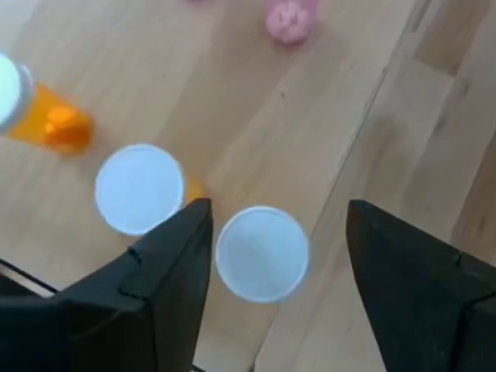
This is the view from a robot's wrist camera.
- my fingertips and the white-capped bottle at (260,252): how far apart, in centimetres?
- About 1.3cm.
